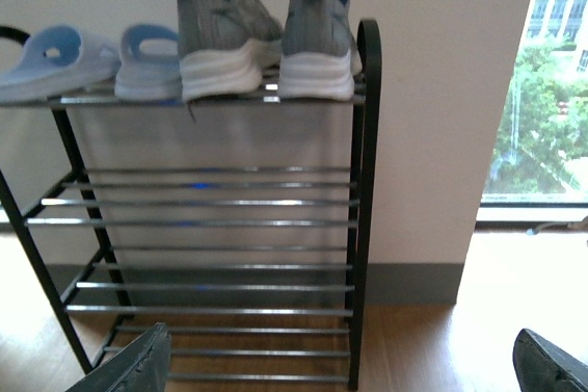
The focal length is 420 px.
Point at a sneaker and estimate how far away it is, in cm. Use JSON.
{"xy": [321, 61], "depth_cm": 40.9}
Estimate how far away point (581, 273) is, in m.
0.98
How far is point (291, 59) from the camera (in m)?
0.41
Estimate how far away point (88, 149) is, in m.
0.69
